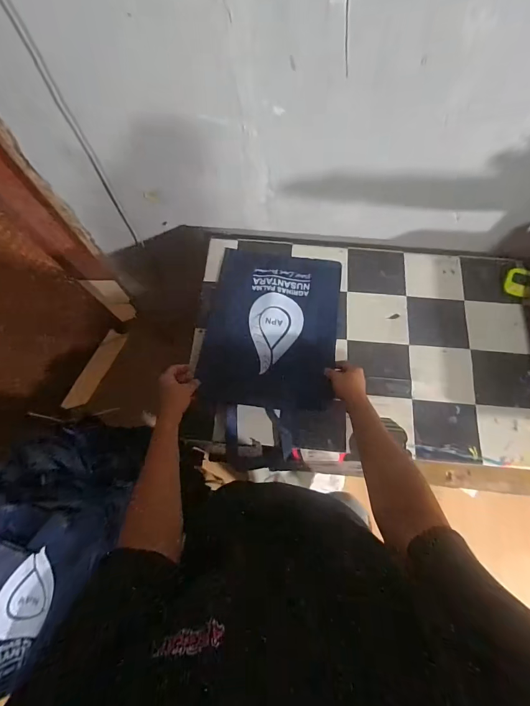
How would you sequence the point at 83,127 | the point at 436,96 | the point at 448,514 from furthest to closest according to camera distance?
the point at 448,514 → the point at 83,127 → the point at 436,96

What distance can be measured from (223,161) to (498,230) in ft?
2.440

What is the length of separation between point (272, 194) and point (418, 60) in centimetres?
38.4

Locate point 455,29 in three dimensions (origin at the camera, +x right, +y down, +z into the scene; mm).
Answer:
(294, -499, 538)

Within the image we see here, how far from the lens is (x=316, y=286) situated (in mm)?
857

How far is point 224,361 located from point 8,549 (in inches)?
23.39

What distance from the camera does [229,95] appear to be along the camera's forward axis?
64.6cm

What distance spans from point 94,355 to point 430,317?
1437 millimetres

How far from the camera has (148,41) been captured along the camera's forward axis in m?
0.553

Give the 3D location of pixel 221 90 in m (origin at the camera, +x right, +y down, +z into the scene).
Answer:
(-0.080, -0.480, 0.637)

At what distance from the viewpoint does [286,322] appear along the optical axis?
32.32 inches

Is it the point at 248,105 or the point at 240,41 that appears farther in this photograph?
the point at 248,105

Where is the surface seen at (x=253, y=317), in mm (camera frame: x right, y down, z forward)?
(-27, -83, 819)

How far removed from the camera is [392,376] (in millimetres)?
774

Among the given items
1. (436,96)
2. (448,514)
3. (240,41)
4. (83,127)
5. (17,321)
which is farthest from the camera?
(448,514)

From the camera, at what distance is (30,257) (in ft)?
3.853

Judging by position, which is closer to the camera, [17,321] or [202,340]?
[202,340]

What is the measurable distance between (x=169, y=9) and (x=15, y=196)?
86.7 centimetres

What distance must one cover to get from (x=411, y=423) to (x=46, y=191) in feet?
3.640

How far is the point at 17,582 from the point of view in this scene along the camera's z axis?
0.738 m

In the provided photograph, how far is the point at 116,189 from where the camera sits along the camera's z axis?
2.937 feet

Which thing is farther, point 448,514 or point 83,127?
point 448,514

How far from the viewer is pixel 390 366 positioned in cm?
78.1
